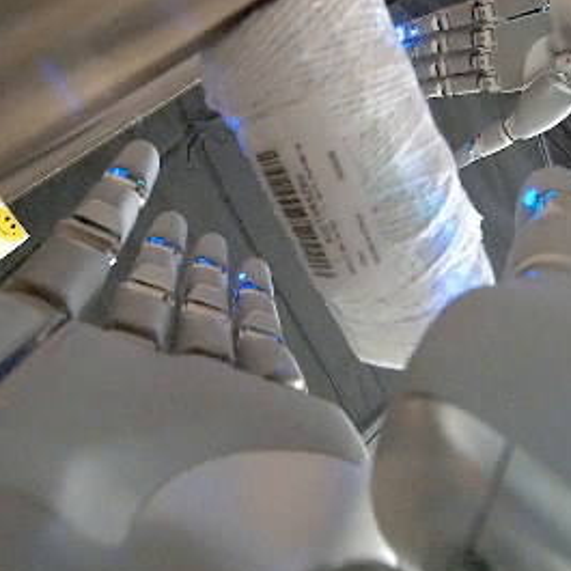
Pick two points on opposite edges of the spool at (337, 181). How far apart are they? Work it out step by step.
Physical size ≈ 4.6 cm
Edges: (278, 216), (435, 125)
Size in the image = √((435 − 278)² + (216 − 125)²) = 181 px
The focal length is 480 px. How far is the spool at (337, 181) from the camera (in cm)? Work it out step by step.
Depth = focal length × physical size ÷ size in the image = 480 × 4.6 ÷ 181 = 12.2 cm
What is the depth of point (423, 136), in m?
0.120
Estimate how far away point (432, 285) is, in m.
0.126
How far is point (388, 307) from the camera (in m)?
0.128
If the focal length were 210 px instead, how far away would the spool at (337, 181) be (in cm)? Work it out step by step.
Depth = focal length × physical size ÷ size in the image = 210 × 4.6 ÷ 181 = 5.3 cm
